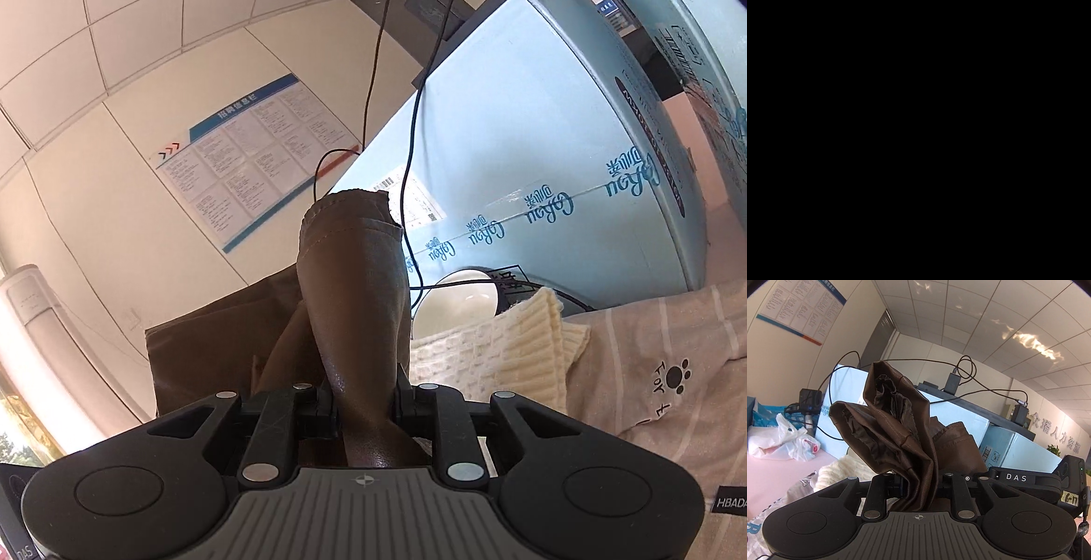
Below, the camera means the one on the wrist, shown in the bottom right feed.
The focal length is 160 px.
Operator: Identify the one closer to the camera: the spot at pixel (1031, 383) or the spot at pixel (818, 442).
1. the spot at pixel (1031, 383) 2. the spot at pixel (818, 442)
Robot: 2
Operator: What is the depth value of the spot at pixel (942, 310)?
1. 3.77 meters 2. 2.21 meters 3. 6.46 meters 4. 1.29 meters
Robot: 2
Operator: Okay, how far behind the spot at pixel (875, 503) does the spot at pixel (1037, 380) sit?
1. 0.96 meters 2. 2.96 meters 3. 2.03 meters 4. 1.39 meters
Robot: 2
